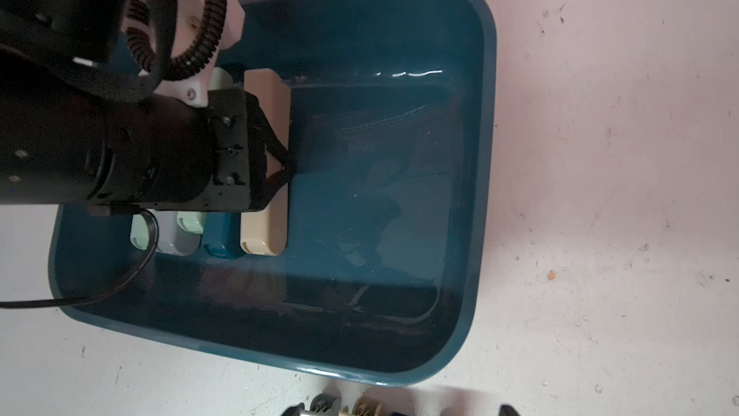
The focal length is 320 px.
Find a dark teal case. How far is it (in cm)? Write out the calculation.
Position in the image: (215, 245)
Endpoints: (203, 236), (238, 236)
Span in pixels = 238 - 203 = 35 px
Real span ≈ 2.9 cm
Distance = focal length * real span / span in pixels = 320 * 2.9 / 35 = 26.5 cm
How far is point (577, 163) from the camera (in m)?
0.242
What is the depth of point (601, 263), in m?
0.229
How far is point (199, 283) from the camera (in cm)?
30.7
